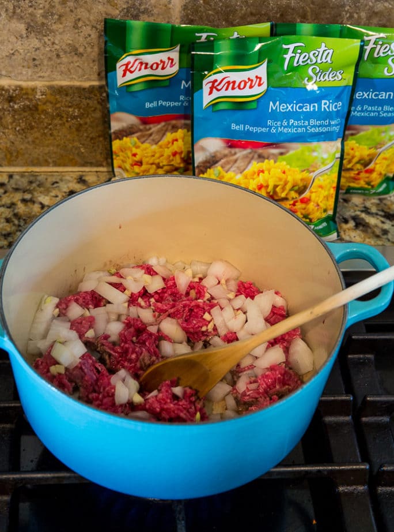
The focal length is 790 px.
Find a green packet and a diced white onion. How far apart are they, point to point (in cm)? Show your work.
Green packet: pixel (276, 118), depth ≈ 67.4 cm
Diced white onion: pixel (43, 318), depth ≈ 62.6 cm
Offset across the image ≈ 25.2 cm
Depth offset = 67.4 - 62.6 = 4.8 cm
Distance = sqrt(offset across the image^2 + depth offset^2) = sqrt(25.2^2 + 4.8^2) = 25.7 cm
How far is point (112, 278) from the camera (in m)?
0.670
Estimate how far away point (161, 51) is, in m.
0.664
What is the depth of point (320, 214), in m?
0.717
